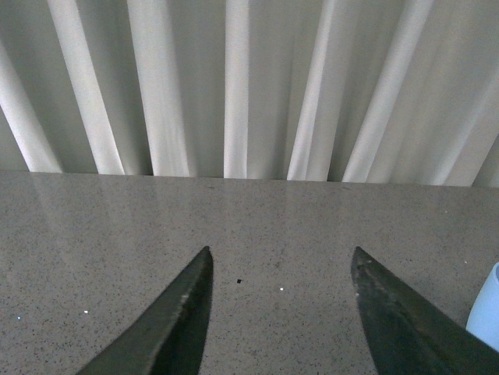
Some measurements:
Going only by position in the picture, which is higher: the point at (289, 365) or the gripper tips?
the gripper tips
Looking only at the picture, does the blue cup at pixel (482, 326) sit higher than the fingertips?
no
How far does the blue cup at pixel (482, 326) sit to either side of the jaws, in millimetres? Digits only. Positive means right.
246
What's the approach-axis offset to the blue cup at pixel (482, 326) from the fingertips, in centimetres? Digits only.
14.1
